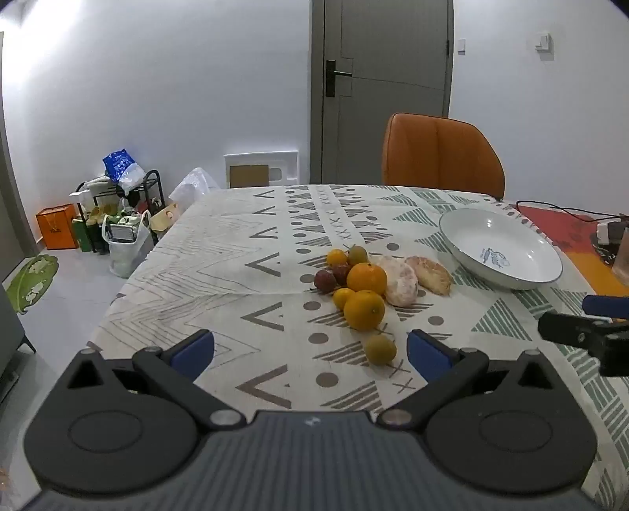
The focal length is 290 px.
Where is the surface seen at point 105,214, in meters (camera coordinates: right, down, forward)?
(-1.377, -0.318, 1.574)

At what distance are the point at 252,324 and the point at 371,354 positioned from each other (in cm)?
11.7

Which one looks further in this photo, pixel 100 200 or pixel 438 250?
pixel 100 200

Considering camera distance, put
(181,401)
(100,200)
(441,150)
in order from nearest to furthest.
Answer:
(181,401), (441,150), (100,200)

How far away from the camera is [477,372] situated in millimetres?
75

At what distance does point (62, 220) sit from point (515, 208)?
2.598 meters

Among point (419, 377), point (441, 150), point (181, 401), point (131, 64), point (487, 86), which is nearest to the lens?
point (181, 401)

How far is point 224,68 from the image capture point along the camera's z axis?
1.369m

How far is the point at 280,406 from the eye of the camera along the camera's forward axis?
0.204 meters

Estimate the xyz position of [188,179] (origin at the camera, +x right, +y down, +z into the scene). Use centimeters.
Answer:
(-71.6, -47.8, 153.8)

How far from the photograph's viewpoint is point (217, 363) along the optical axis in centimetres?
23.2

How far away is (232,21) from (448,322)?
181.5cm

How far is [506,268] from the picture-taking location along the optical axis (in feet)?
1.166

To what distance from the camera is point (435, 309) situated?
0.297 m

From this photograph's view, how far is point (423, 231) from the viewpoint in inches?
17.23

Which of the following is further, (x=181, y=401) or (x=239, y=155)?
(x=239, y=155)

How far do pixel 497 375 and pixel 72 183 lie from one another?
246.9 cm

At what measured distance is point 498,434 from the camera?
0.149 feet

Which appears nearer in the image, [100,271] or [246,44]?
[246,44]

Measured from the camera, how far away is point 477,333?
263 millimetres

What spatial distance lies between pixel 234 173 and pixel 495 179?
1.418m

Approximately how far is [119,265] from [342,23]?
6.331 feet

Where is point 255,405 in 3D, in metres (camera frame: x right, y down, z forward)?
(-0.043, 0.110, 0.203)
